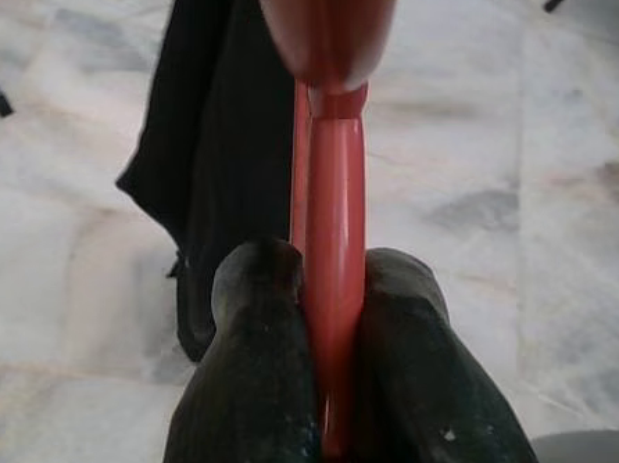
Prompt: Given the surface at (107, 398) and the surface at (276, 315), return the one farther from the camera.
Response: surface at (107, 398)

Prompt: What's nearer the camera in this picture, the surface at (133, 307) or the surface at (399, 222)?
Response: surface at (133, 307)

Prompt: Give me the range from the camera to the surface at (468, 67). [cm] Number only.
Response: 111.4

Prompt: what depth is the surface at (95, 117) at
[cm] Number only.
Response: 88.1

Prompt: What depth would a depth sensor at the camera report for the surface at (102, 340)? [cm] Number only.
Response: 75.0

